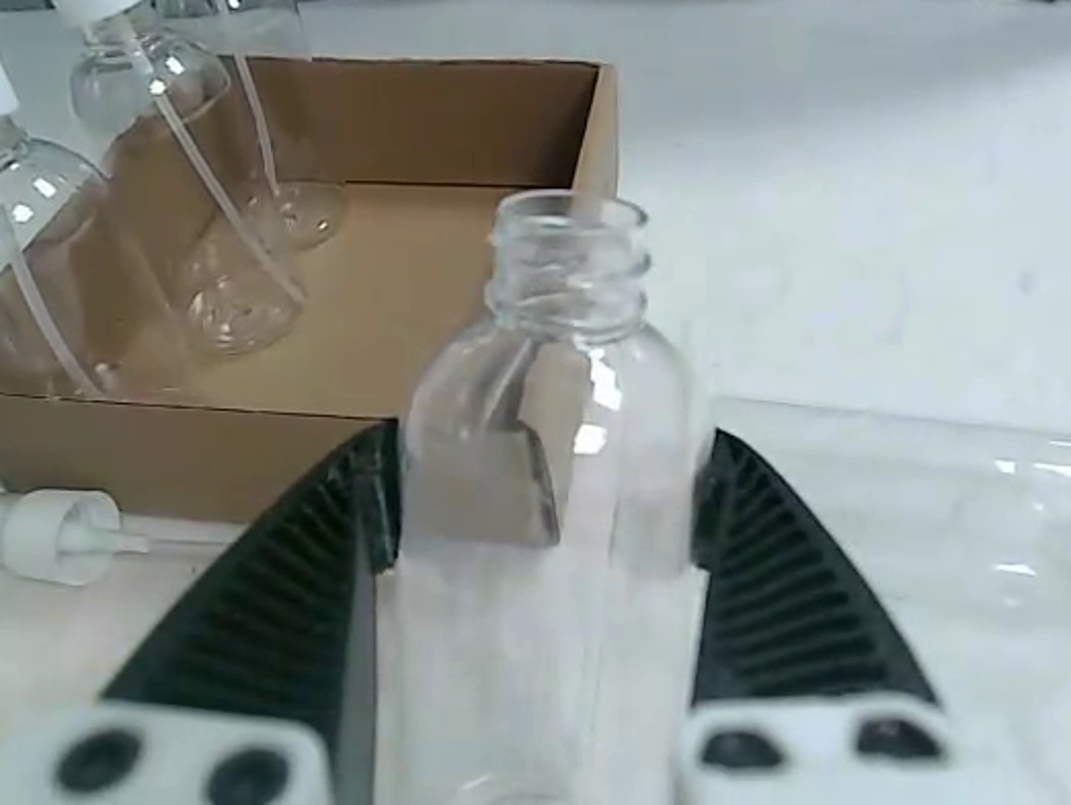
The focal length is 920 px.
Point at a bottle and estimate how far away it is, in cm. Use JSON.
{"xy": [156, 97], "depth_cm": 27.1}
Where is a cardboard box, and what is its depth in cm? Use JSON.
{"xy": [429, 142], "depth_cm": 36.3}
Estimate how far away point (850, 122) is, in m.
0.39
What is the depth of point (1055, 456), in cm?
26.5
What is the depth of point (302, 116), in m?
0.35
